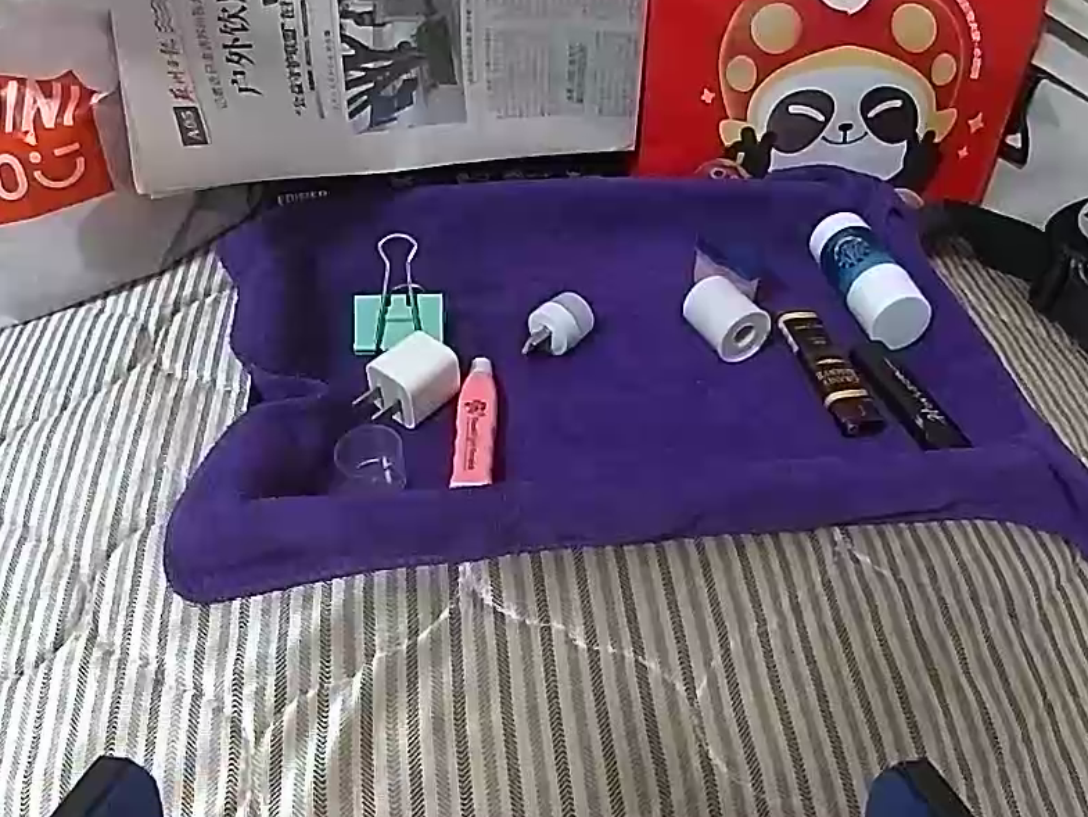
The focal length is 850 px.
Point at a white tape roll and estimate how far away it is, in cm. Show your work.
Position in the image: (717, 308)
Endpoints: (691, 287), (758, 349)
Span in pixels = √((758 − 691)² + (349 − 287)²) = 91 px
True span ≈ 4.2 cm
Depth = focal length × true span / span in pixels = 850 × 4.2 / 91 = 39.2 cm
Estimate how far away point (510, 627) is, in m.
0.304
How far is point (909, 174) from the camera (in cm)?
44.0
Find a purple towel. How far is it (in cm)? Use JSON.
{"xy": [624, 440], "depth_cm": 35.3}
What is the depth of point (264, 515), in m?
0.288
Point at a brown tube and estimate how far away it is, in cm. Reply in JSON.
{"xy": [823, 365], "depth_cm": 36.9}
